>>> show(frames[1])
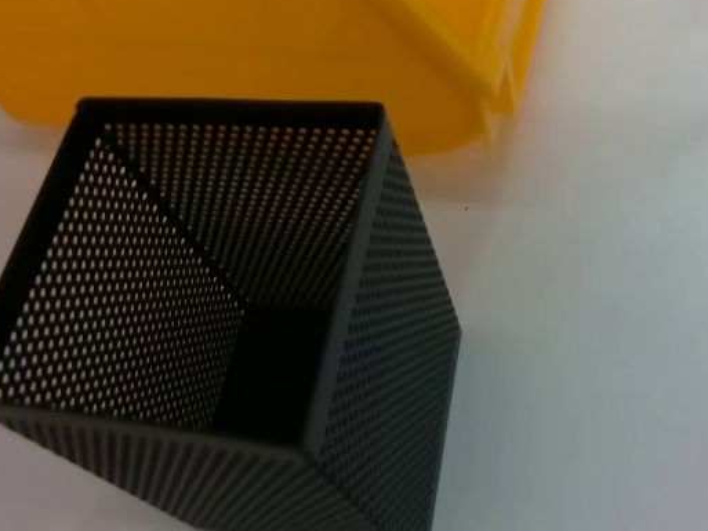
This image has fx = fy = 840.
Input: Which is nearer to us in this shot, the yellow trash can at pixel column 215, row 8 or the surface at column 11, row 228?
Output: the yellow trash can at pixel column 215, row 8
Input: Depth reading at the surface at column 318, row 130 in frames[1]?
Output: 178 mm
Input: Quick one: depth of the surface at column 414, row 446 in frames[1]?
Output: 209 mm
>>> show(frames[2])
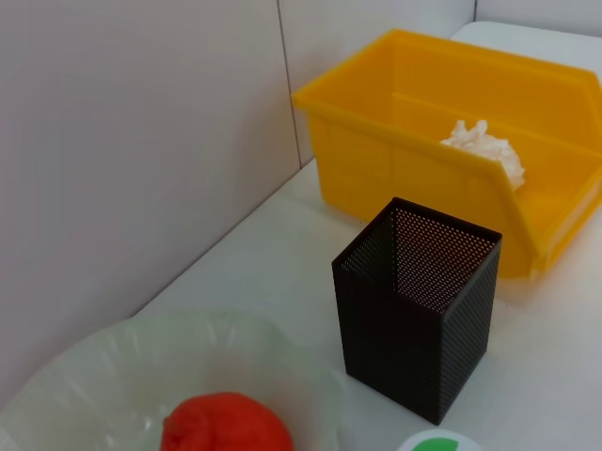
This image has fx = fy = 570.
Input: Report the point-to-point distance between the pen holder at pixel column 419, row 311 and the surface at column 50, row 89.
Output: 251 mm
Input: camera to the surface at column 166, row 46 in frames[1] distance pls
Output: 261 mm
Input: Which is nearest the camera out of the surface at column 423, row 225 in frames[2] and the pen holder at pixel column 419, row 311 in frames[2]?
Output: the pen holder at pixel column 419, row 311 in frames[2]
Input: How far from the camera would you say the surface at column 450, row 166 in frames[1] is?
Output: 290 mm
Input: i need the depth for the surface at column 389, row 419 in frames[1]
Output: 185 mm
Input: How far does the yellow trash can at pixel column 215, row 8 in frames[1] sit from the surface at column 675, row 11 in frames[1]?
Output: 166 mm
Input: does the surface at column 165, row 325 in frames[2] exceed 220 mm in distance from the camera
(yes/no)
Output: yes
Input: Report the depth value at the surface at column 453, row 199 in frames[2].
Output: 412 mm
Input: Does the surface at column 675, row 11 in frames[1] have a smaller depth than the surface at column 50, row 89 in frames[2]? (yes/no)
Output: yes
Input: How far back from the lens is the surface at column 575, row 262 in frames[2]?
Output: 450 mm
